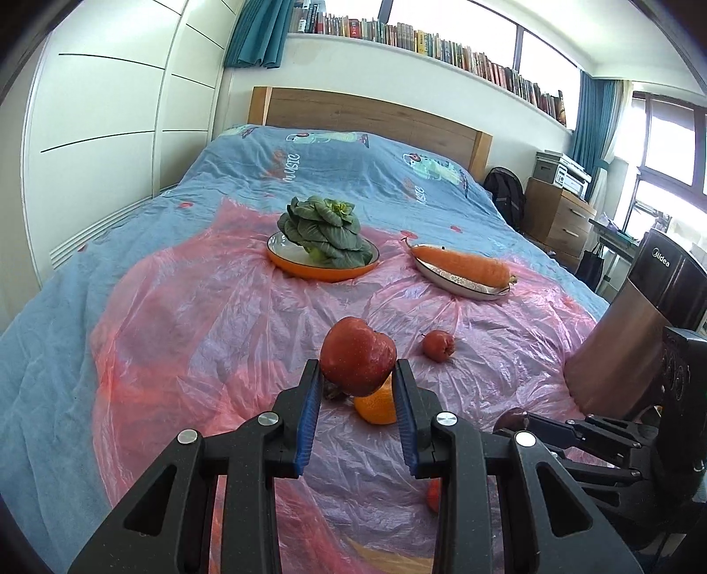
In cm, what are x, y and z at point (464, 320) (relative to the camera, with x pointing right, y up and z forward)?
(13.8, -2.8, 32.1)

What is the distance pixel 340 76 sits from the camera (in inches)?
49.52

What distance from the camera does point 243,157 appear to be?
0.895 m

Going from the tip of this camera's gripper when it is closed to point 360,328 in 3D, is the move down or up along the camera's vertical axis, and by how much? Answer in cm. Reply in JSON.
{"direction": "up", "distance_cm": 2.2}

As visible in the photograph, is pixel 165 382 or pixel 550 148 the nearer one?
pixel 165 382

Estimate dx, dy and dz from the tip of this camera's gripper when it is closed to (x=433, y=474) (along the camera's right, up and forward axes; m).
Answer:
(0.022, -0.015, -0.068)

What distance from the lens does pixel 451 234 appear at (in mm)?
704

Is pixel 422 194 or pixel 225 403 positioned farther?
pixel 422 194

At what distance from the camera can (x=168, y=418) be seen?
0.136m

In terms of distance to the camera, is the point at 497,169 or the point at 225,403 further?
the point at 497,169

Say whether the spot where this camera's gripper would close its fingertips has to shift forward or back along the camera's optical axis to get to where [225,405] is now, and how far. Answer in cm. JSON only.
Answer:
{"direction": "forward", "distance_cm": 2.9}

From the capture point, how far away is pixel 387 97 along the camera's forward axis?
1343 mm

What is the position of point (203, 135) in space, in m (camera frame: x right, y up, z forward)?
(-0.926, 0.993, 1.246)

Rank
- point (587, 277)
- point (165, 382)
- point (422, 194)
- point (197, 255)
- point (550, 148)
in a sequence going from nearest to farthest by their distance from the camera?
point (165, 382) → point (197, 255) → point (422, 194) → point (587, 277) → point (550, 148)

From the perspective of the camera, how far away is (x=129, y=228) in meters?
0.387

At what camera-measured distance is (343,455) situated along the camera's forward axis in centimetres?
16.3

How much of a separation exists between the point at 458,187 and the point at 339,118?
0.827m

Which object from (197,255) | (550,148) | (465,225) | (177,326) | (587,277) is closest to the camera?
(177,326)

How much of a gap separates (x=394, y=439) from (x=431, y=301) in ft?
0.690

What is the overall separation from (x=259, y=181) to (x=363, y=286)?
2.385 ft

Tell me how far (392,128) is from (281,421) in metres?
1.739

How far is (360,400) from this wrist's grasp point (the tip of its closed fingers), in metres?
0.073

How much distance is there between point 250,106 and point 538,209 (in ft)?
6.722

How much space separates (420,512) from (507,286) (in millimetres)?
413

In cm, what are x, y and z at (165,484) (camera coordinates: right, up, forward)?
(-5.0, -4.9, 4.5)

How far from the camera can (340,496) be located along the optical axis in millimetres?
137

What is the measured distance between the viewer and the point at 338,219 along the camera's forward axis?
14.25 inches
